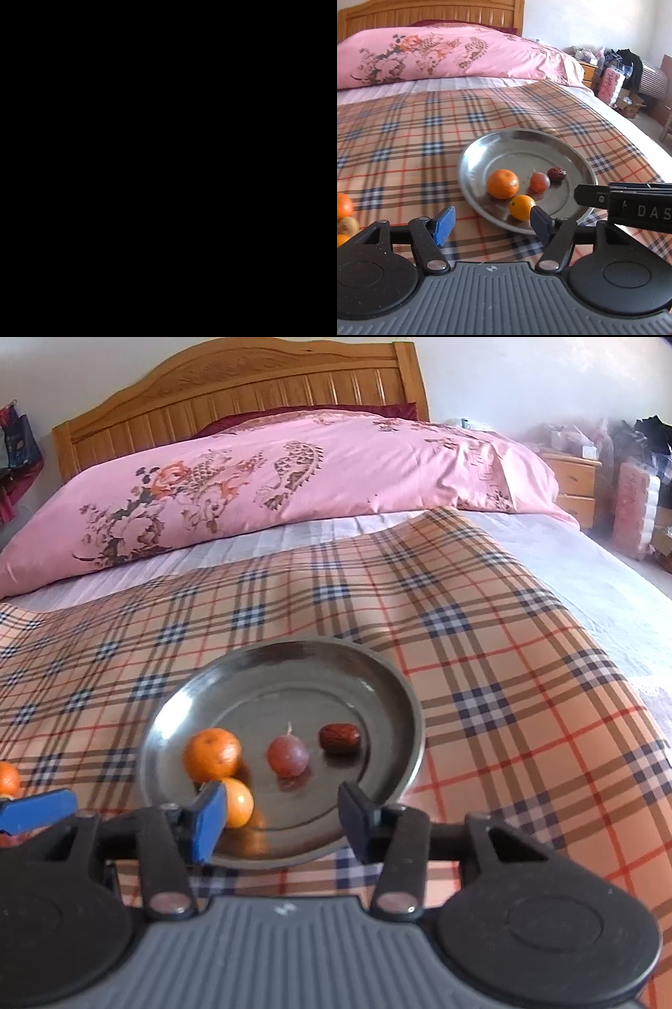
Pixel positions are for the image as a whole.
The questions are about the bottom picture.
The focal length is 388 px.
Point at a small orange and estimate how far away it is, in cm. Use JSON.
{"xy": [238, 802], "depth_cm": 24.2}
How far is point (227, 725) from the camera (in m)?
0.321
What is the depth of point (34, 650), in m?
0.568
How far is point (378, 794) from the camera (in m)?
0.229
